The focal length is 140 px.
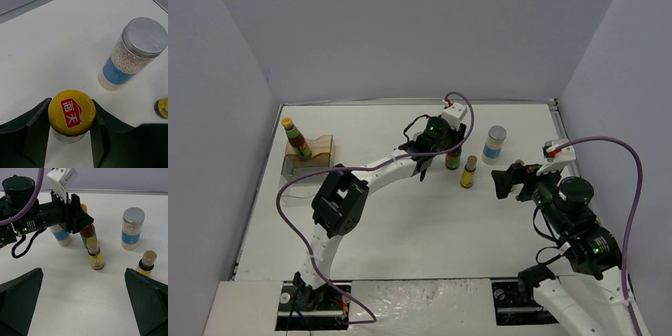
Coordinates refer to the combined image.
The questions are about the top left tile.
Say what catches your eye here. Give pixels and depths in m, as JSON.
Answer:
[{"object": "dark bottle", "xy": [71, 114], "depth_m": 0.098}]

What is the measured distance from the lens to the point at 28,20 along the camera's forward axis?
0.342m

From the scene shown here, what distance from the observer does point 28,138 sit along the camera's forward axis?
0.246ft

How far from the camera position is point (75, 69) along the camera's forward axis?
0.311 m

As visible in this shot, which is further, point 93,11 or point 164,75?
point 93,11

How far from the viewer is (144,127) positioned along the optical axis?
36 mm

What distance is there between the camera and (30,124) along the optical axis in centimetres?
7.9

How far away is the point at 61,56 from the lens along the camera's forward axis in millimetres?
318

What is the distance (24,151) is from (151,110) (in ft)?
0.964

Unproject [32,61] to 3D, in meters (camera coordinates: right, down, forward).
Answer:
(-0.116, -0.050, 0.302)

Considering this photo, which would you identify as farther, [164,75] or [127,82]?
[164,75]

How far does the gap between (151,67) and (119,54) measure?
179 mm

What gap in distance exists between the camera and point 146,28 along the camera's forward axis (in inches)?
7.12

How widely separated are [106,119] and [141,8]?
431 mm

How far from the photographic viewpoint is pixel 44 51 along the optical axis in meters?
0.315

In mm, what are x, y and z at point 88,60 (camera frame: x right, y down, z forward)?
(12, -54, 324)

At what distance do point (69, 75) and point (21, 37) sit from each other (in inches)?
5.97

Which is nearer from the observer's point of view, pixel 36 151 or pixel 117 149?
pixel 117 149
